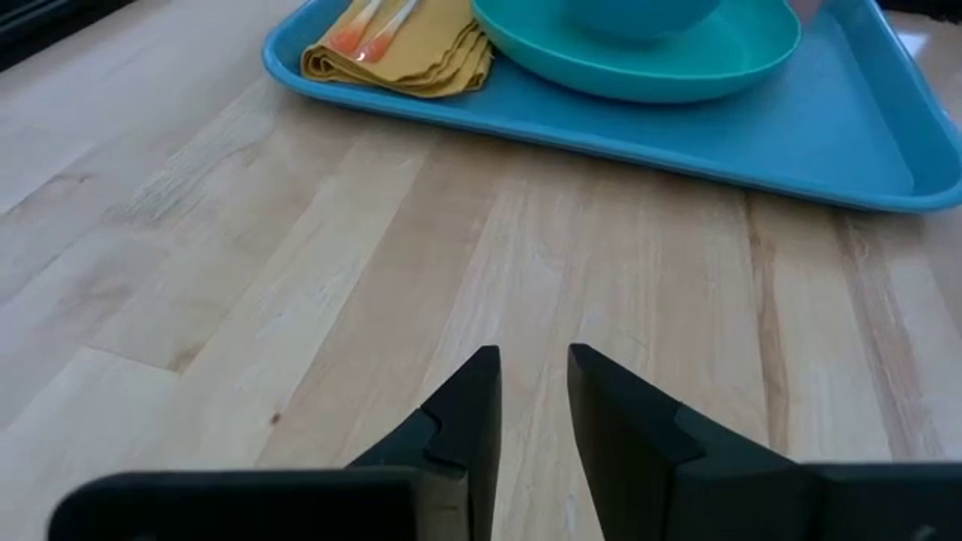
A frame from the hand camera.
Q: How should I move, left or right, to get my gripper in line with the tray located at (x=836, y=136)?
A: right
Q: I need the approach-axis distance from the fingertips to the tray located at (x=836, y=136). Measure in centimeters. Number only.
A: 24.4
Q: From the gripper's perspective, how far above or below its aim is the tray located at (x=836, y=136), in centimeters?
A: up by 3.3
